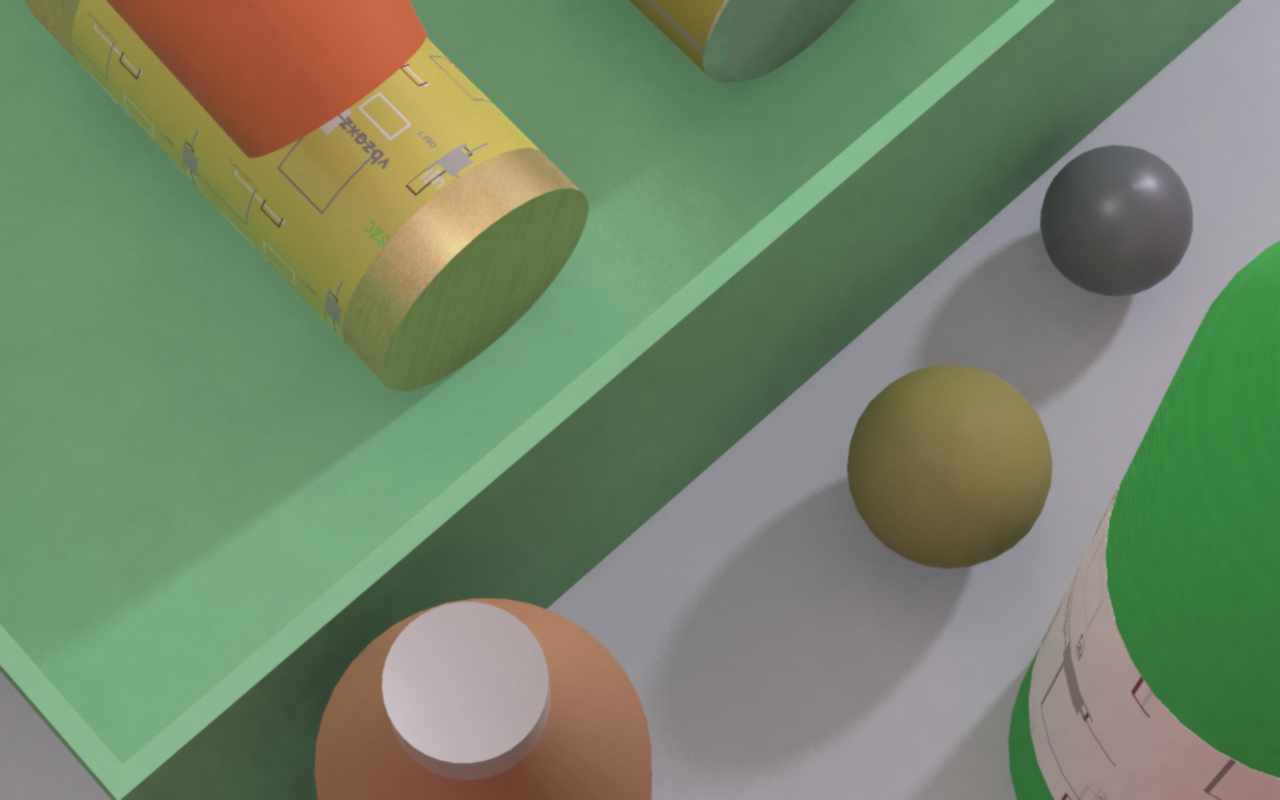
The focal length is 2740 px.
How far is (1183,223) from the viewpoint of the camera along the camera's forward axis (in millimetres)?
708

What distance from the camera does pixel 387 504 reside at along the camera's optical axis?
0.711 m

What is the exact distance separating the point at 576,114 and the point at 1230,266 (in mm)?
182

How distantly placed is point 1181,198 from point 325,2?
0.233 m

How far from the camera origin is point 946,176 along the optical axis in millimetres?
676

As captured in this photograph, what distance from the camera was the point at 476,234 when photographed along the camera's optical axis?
662mm

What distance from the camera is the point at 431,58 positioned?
2.272 ft

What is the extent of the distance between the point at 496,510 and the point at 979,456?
0.422 feet

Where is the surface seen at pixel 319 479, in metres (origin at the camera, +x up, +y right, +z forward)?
(-0.021, -0.084, 0.713)

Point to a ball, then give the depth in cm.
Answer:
(1116, 220), 70.1 cm

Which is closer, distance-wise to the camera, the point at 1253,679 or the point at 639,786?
the point at 1253,679

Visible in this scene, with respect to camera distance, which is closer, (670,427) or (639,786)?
(639,786)

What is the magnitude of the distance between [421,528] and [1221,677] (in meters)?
0.177

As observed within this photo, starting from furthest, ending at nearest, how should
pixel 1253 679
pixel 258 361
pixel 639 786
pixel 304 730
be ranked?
pixel 258 361 > pixel 304 730 > pixel 639 786 > pixel 1253 679

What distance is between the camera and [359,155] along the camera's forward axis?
0.670 meters

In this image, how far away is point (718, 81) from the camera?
734 mm

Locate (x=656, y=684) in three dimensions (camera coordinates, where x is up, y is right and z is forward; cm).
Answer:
(-7.2, 0.4, 69.7)

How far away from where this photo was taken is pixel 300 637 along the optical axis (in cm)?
57.7
